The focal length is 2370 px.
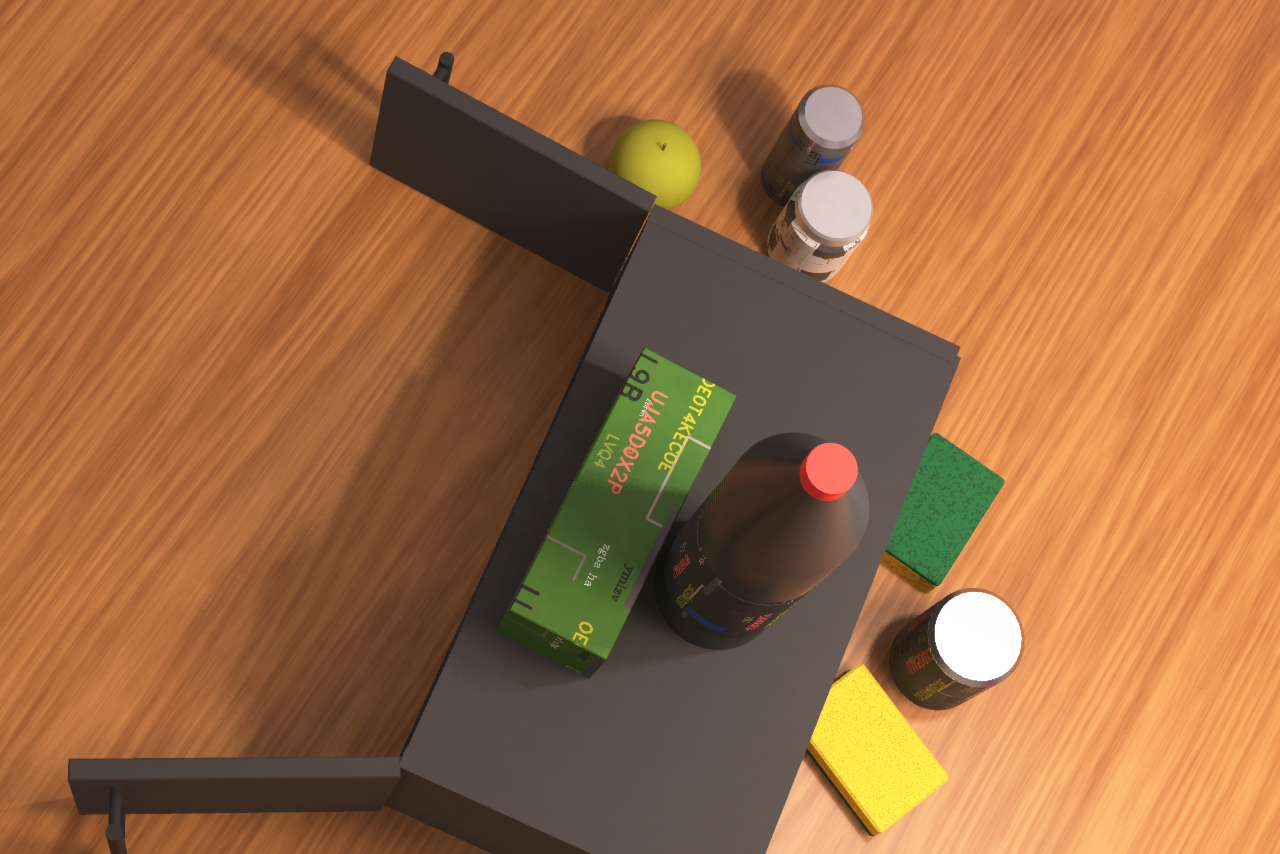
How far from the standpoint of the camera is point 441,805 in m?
1.629

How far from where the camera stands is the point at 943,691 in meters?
1.757

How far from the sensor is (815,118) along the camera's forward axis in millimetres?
1798

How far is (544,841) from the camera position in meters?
1.594

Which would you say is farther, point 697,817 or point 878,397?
point 878,397

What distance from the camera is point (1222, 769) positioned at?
1852 mm

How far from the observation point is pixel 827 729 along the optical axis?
1777mm

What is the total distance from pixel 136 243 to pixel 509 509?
351 millimetres

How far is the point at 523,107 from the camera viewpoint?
6.245 feet

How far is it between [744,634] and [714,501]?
16.0 cm

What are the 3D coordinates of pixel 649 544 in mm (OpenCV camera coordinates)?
(6, 77, 1559)

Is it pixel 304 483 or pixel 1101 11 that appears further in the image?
pixel 1101 11

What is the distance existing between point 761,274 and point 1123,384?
0.389m

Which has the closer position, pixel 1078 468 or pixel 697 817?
pixel 697 817

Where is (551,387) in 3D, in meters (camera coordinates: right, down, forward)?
(-0.069, -0.031, 1.841)

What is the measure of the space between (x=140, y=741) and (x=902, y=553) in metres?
0.588

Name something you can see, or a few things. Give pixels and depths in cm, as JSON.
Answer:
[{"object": "can", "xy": [957, 649], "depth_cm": 172.4}, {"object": "jar", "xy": [822, 224], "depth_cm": 181.2}]

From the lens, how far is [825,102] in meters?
1.803
